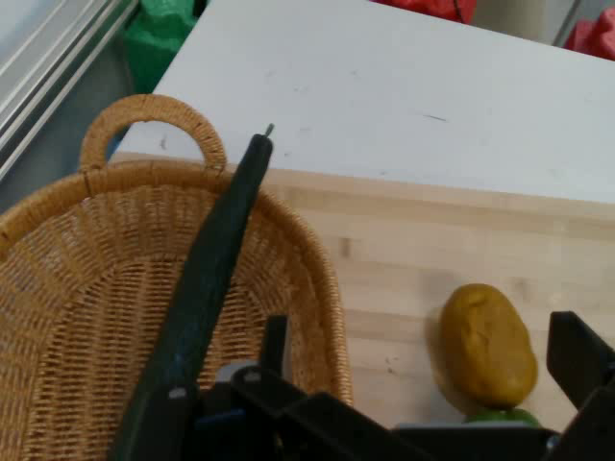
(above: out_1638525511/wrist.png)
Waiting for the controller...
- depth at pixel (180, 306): 40 centimetres
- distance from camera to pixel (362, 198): 54 centimetres
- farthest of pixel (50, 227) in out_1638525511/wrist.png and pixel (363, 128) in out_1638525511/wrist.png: pixel (363, 128) in out_1638525511/wrist.png
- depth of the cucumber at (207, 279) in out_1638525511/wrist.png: 40 centimetres
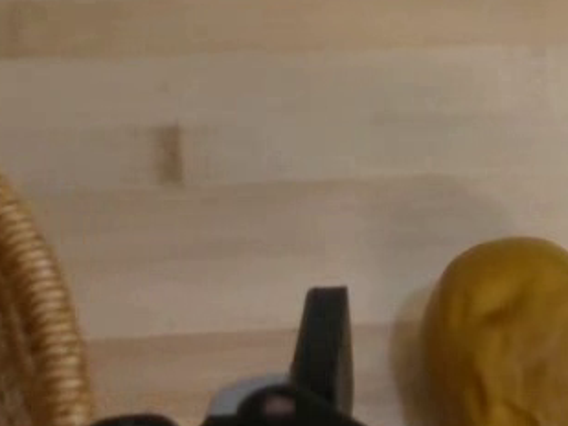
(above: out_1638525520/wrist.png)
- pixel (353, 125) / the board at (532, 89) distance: 6 centimetres
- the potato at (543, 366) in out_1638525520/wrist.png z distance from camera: 28 centimetres
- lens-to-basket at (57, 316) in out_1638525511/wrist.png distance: 44 centimetres
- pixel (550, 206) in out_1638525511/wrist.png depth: 56 centimetres
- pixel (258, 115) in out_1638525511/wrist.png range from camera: 62 centimetres
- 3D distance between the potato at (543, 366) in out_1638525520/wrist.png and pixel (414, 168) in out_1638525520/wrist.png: 10 centimetres
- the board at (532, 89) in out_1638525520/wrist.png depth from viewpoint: 37 centimetres
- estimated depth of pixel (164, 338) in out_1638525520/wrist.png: 35 centimetres
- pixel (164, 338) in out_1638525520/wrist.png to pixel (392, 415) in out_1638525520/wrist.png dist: 7 centimetres
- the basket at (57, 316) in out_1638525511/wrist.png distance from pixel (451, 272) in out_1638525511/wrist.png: 32 centimetres
